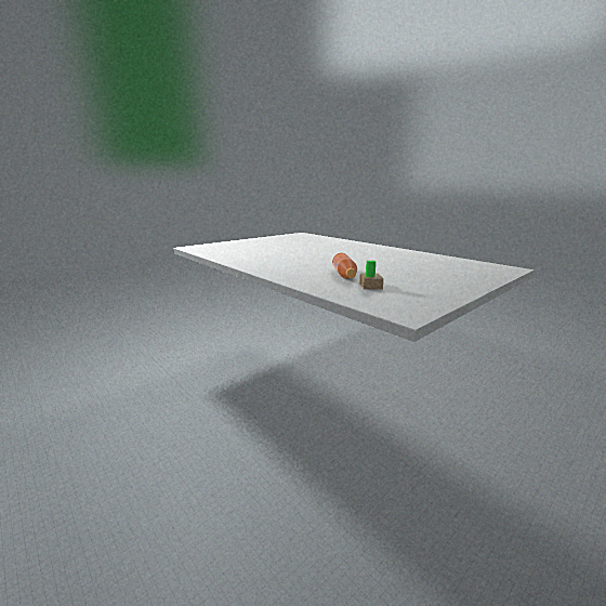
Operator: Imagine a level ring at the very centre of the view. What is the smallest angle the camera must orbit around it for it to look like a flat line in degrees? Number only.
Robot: 19
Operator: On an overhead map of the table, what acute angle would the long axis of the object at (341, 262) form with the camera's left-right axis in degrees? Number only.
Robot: 85
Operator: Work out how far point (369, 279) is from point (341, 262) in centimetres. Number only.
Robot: 14
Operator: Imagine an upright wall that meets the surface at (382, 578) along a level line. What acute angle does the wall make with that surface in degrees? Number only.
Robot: 90
